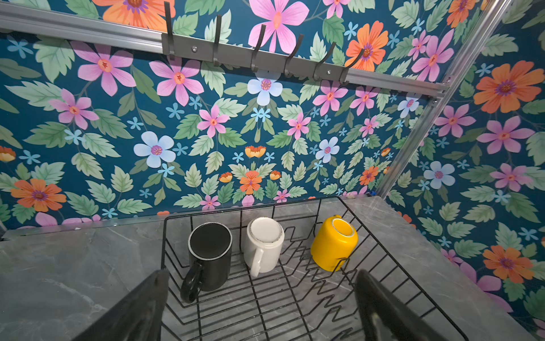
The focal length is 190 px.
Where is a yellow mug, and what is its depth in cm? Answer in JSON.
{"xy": [335, 240], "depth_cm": 40.8}
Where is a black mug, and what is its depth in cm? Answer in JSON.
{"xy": [211, 238], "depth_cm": 35.8}
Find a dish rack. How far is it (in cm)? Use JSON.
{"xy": [298, 302], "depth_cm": 40.5}
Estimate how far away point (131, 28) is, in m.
0.313
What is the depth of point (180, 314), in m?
0.359
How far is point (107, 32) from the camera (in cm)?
30.8
